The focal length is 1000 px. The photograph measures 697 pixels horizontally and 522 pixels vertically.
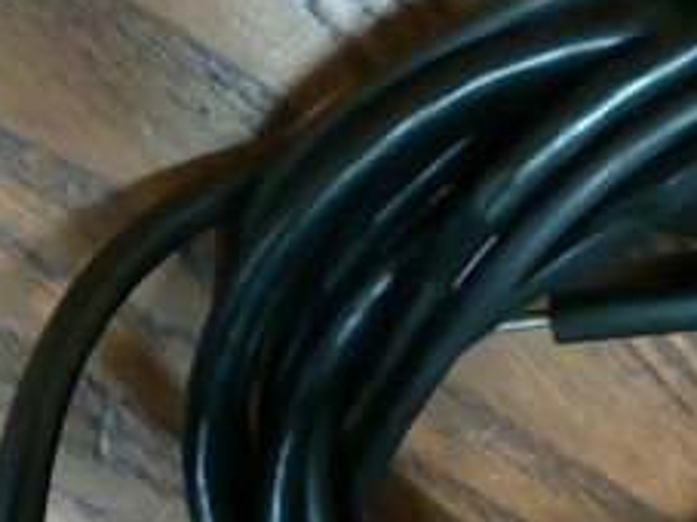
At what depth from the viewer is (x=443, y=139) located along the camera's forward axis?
3.76 inches

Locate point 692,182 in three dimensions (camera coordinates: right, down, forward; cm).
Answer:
(2.9, -0.7, 8.7)

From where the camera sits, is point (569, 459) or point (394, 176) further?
point (569, 459)

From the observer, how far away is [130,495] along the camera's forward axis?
11.8 centimetres

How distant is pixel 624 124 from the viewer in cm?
8.8

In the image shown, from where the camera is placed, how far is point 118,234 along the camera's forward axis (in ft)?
0.344

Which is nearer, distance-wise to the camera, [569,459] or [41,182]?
[41,182]

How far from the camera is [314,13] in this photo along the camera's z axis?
105 mm

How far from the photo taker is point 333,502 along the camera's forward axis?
0.348ft

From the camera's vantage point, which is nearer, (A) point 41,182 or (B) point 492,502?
(A) point 41,182

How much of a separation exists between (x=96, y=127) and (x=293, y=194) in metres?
0.024

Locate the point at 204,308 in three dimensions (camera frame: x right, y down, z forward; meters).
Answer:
(-0.016, 0.005, 0.112)

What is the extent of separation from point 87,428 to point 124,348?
0.011 meters

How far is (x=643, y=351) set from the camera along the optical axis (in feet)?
0.411

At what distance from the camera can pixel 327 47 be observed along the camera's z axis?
106 mm

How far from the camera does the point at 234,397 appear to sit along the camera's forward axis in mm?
100

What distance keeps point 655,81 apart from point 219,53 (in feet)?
0.142

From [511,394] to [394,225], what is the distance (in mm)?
36

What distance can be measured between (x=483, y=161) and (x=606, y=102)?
0.047 ft

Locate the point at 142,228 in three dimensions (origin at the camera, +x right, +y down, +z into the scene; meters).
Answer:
(-0.021, -0.003, 0.104)
